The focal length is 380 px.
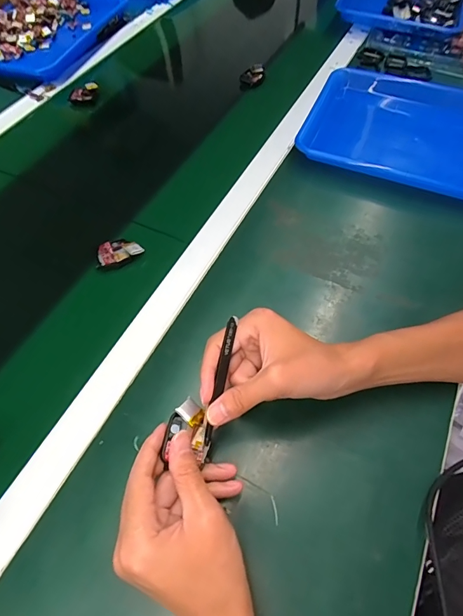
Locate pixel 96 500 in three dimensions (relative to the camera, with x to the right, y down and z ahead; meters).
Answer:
(-0.118, 0.169, 0.339)

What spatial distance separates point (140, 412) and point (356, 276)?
0.952 ft

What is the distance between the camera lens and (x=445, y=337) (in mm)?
348

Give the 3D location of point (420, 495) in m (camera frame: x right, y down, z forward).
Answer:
(0.165, 0.164, 0.336)

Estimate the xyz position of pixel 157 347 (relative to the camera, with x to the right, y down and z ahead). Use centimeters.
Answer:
(-8.0, 4.2, 41.1)

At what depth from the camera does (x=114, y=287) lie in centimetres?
47.6

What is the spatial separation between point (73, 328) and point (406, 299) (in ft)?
1.304

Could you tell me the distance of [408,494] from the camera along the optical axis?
0.338 meters

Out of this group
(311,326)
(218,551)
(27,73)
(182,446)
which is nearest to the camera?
(218,551)

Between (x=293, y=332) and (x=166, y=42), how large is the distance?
2289mm

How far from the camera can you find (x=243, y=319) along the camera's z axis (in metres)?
0.326

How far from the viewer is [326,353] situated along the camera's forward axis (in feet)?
1.044

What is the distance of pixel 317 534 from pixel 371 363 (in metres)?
0.150

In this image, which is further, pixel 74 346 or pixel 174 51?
pixel 174 51

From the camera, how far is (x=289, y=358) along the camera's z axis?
306 mm

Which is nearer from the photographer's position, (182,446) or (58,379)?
(182,446)

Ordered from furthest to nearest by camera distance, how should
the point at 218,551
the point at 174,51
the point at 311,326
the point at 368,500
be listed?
the point at 174,51, the point at 311,326, the point at 368,500, the point at 218,551

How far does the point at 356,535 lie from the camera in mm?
321

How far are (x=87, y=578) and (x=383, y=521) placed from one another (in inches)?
9.69

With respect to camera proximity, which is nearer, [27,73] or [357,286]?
[357,286]

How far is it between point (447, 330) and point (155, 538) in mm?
298

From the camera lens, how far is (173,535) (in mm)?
261

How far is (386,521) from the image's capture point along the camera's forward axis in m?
0.326
